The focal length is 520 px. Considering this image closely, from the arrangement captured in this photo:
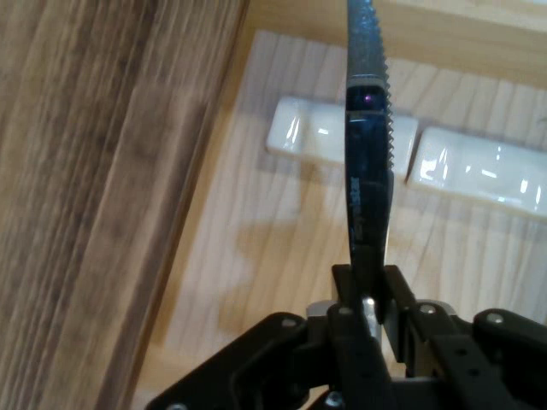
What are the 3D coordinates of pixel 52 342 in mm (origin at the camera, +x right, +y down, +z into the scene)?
(-133, 83, 313)

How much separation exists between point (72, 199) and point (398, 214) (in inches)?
9.10

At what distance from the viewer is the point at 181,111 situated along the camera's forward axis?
12.38 inches

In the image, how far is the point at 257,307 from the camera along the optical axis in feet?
1.331

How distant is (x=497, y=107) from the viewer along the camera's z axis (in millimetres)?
390

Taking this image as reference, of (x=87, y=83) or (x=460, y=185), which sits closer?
(x=87, y=83)

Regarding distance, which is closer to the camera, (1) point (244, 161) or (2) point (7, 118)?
(2) point (7, 118)

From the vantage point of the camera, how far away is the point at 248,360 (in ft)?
0.386

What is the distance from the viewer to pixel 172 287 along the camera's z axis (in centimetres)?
41.8

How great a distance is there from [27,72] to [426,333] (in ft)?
1.027

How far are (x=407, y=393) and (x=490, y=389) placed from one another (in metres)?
0.016

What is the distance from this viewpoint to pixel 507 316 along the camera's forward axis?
0.136 metres

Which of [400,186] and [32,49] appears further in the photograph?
[400,186]

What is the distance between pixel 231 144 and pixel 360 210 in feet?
0.875

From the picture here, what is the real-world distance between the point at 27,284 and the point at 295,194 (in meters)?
0.198

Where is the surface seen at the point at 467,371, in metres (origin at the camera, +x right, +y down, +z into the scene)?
(0.038, 0.033, 0.103)

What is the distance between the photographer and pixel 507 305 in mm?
377

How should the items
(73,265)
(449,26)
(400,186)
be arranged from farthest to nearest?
(400,186) > (449,26) > (73,265)

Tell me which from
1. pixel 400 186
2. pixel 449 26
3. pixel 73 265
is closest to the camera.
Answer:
pixel 73 265

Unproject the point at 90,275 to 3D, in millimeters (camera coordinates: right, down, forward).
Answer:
(-110, 43, 313)

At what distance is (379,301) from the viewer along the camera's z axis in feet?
0.581

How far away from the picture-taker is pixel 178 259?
41.9 centimetres

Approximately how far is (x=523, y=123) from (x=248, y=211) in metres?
0.217
